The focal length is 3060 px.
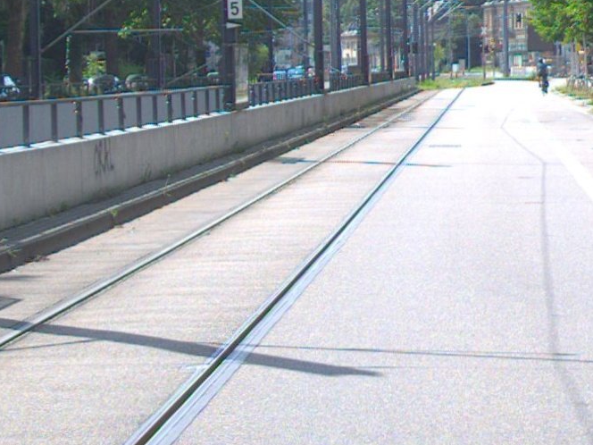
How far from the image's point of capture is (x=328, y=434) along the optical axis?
13.1 m

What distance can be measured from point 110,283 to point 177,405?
333 inches

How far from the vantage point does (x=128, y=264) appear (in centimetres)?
2487

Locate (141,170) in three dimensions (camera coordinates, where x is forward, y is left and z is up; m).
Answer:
(36.88, 1.86, 0.63)

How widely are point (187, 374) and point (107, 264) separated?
916 cm

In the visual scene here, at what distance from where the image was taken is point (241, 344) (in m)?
17.4

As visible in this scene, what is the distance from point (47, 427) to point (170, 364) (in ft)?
10.1

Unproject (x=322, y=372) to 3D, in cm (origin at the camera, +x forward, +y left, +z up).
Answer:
(1583, -14, -77)

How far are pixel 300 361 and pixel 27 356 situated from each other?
1671 millimetres

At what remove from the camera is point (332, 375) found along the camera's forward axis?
15.7m

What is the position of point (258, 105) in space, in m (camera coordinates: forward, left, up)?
(53.80, 0.66, 2.03)

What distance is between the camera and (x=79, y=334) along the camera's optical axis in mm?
18354

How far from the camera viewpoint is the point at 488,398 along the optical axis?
1457 centimetres

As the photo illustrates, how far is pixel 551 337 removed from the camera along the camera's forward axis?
17.9 m

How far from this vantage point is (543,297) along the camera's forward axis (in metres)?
20.8

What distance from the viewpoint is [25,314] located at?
1991 centimetres
